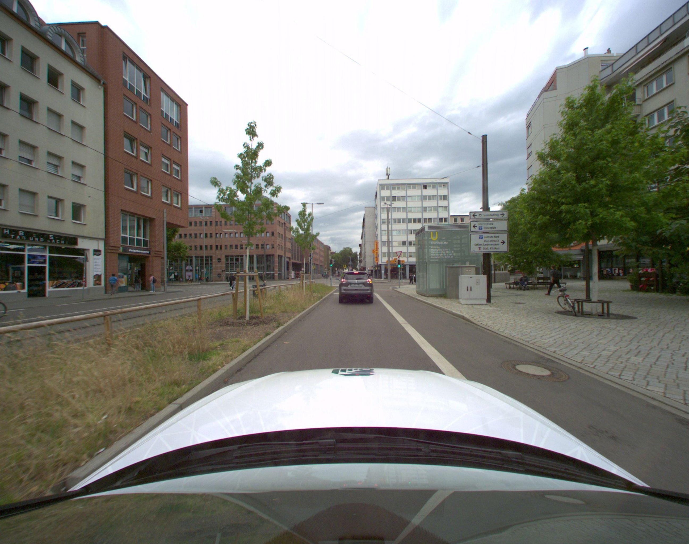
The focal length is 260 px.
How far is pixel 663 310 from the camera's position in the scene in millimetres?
9126

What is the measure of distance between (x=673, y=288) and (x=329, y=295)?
18743mm

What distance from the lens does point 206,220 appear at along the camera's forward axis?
222 feet

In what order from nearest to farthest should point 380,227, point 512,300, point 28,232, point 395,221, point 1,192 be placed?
point 512,300 → point 1,192 → point 28,232 → point 380,227 → point 395,221

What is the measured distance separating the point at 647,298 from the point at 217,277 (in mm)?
74090

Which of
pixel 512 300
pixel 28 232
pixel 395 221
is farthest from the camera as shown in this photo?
pixel 395 221

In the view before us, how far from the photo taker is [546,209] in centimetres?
950

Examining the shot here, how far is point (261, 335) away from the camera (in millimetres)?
6125

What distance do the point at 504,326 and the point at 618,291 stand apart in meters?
14.8

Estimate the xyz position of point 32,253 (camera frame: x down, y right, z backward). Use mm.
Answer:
(-1078, -20262, -16492)

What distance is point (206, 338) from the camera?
493cm

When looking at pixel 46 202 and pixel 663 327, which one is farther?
pixel 46 202

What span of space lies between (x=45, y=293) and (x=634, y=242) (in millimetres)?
32810

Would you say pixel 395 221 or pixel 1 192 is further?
pixel 395 221

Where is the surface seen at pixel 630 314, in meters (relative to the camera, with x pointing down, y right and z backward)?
(1.45, 9.50, -8.70)

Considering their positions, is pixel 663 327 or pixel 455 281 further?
pixel 455 281

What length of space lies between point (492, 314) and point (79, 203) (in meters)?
27.8

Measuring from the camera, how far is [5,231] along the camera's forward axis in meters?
15.0

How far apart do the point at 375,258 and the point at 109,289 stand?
52.9 m

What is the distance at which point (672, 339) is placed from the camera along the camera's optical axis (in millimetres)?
5514

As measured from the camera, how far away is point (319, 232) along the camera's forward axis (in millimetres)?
17151

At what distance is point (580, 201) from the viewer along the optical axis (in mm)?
8404

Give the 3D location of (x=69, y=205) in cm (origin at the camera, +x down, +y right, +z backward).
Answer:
(-455, -1999, -1841)
